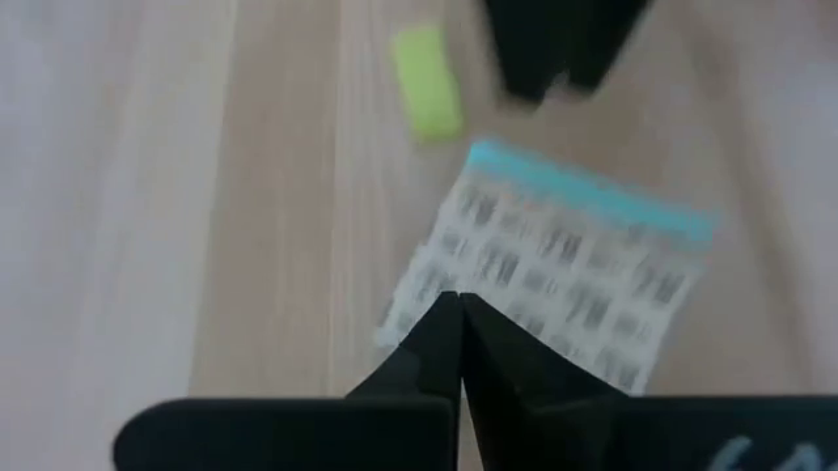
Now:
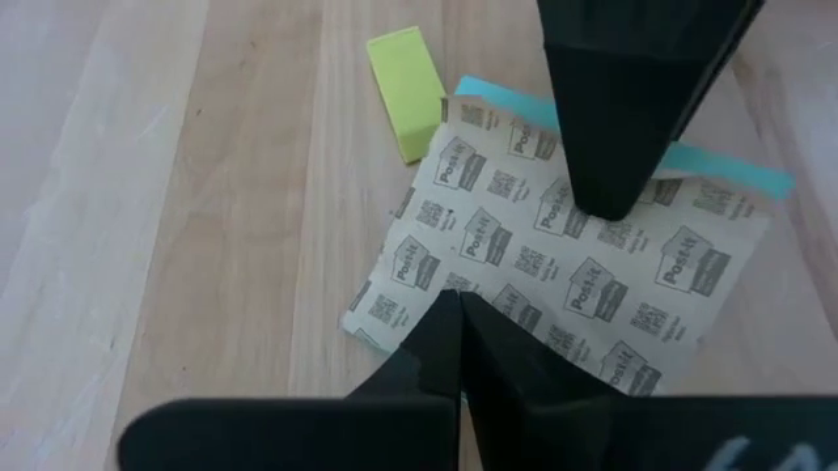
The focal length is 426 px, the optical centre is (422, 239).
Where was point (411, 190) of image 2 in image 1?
[436, 219]
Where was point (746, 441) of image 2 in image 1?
on the gripper
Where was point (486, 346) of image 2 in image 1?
on the gripper
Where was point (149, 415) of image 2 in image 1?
on the gripper
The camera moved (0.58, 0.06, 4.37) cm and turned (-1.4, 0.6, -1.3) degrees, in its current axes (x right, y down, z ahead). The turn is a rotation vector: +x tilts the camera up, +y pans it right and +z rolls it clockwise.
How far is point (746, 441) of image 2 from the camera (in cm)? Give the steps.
Same point in image 1: it moves with the camera, so can't triangulate
Depth ≈ 3.6 cm
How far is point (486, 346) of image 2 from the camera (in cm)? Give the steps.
Same point in image 1: it moves with the camera, so can't triangulate
Depth ≈ 7.6 cm
